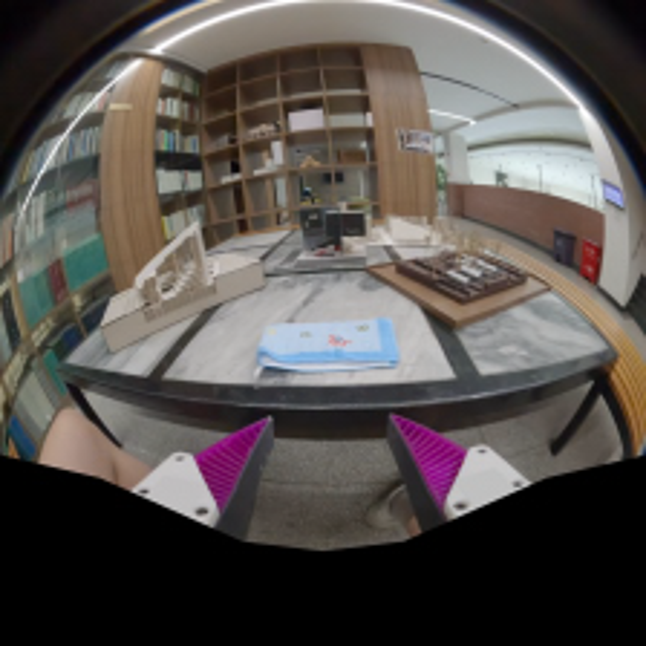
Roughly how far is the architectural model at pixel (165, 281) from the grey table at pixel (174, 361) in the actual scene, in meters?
0.36
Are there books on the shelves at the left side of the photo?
Yes, the shelves on the left hold many books.
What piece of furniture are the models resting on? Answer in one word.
Table
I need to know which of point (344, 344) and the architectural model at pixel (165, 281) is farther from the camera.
architectural model at pixel (165, 281)
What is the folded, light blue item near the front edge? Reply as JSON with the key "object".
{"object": "towel"}
